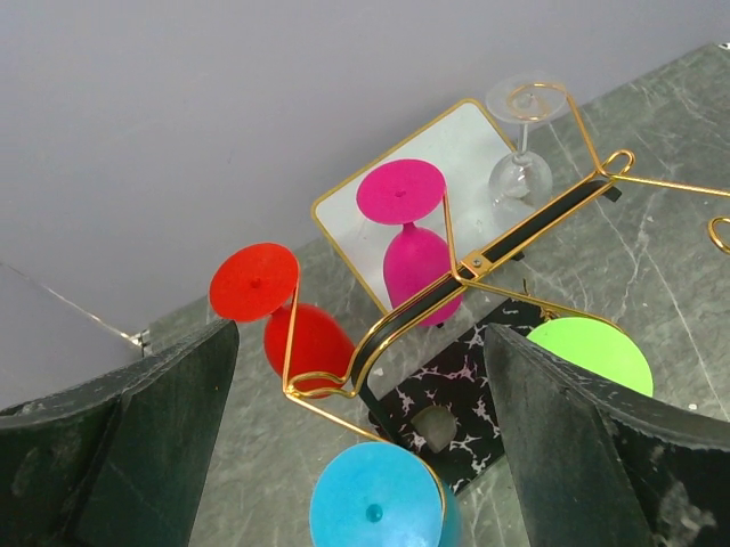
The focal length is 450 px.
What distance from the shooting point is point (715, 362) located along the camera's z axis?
50.5 cm

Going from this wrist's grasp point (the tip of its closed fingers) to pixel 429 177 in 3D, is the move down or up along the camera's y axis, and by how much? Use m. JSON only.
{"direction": "up", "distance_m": 0.103}

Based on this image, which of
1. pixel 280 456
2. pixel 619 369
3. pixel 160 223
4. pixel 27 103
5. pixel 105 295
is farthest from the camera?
pixel 105 295

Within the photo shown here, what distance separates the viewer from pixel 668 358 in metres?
0.520

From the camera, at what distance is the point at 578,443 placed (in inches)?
3.25

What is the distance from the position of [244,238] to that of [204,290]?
12.5 cm

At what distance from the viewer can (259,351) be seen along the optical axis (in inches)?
26.40

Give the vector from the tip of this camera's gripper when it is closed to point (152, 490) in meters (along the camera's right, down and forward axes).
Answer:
(-0.045, 0.026, -0.057)

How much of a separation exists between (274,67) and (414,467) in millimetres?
474

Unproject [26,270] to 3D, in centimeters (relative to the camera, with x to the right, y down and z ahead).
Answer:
(-45.1, -0.8, 59.1)

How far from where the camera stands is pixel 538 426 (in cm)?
10.1

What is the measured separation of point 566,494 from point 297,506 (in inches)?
20.52

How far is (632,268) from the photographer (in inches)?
23.31

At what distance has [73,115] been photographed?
0.480m

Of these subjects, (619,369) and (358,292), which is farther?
(358,292)

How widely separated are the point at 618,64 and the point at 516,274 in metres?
0.425

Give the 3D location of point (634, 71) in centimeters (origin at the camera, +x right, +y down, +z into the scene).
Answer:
(47.0, -35.6, 76.6)

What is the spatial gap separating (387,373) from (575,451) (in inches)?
20.66

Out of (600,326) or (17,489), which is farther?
(600,326)

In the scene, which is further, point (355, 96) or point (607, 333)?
point (355, 96)

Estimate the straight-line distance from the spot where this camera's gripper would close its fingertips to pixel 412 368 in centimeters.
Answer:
46.1

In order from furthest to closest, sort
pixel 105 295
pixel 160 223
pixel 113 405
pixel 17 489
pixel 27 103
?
pixel 105 295, pixel 160 223, pixel 27 103, pixel 113 405, pixel 17 489

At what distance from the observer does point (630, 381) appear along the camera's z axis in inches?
10.11

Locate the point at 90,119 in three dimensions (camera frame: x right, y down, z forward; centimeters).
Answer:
(-30.3, -17.5, 49.0)

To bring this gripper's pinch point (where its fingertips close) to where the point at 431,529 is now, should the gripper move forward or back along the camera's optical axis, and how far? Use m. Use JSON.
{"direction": "forward", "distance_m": 0.086}

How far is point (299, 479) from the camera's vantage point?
0.553 m

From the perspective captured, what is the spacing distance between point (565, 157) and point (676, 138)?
16.5 cm
